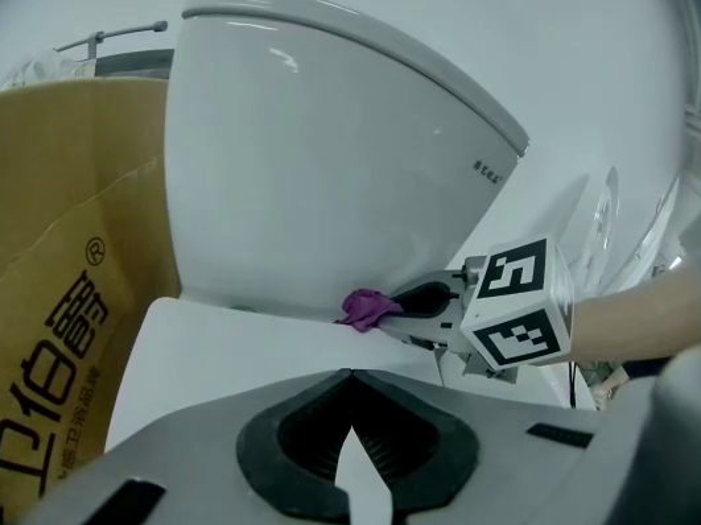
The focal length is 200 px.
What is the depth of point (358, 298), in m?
0.243
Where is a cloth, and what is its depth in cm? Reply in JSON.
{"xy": [368, 308], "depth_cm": 23.6}
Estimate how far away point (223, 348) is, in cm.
17.6
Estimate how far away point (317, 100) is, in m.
0.122
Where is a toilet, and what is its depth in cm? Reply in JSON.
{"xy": [322, 158], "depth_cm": 15.3}
